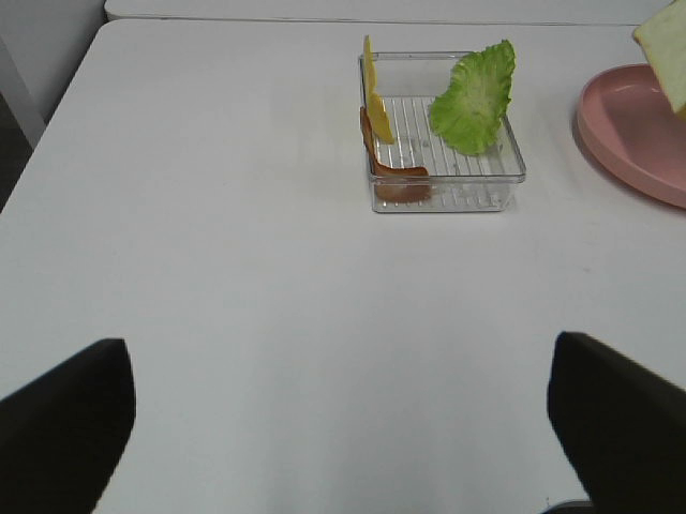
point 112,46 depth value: 633 mm
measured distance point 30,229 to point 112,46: 285 mm
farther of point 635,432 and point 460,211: Point 460,211
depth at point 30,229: 450 mm
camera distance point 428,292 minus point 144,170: -80 mm
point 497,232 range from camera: 462 mm
